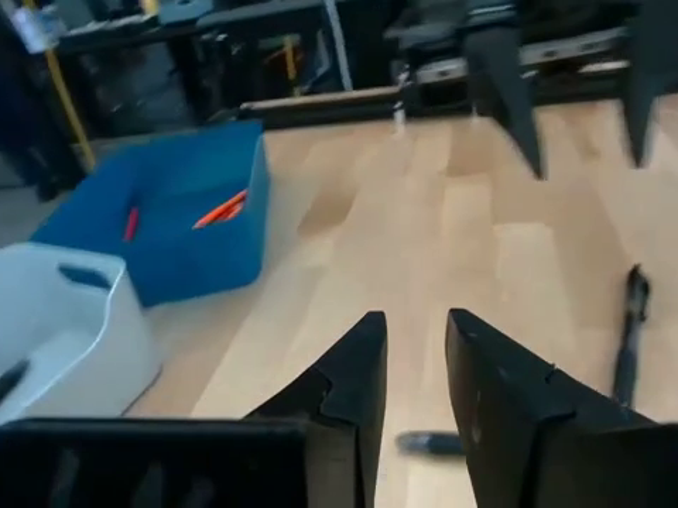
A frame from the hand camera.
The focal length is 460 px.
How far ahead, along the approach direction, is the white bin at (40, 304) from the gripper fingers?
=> 219 millimeters more.
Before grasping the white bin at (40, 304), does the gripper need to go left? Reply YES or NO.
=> YES.
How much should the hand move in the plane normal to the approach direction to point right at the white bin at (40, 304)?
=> The gripper should go 264 millimeters left and 97 millimeters down.
